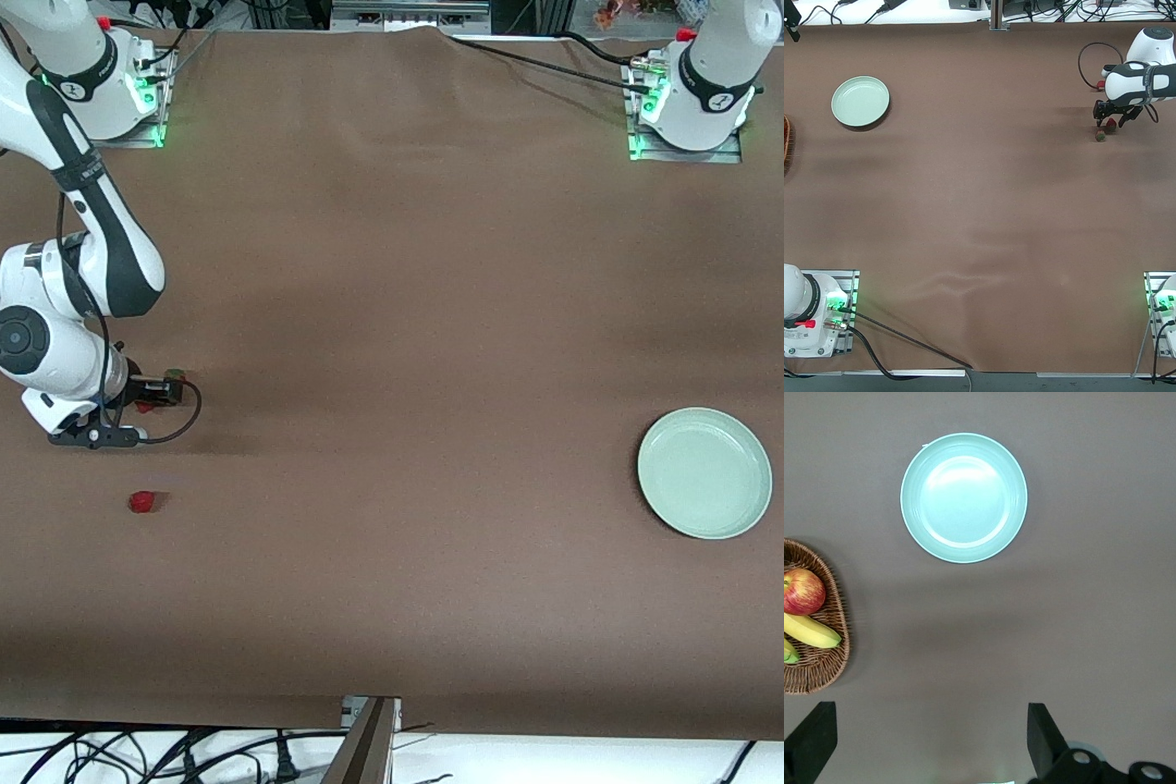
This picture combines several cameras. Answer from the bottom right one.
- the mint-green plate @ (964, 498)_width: 19.9 centimetres
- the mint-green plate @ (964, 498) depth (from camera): 52.2 centimetres
